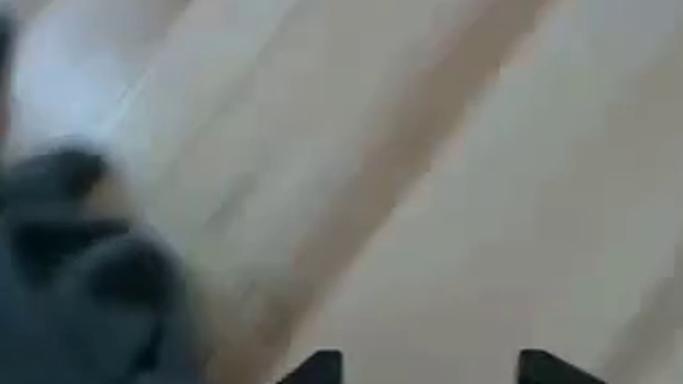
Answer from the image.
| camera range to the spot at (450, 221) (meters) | 0.262 |
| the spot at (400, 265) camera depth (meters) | 0.261 |
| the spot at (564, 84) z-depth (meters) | 0.269 |
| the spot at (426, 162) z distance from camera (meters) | 0.272 |
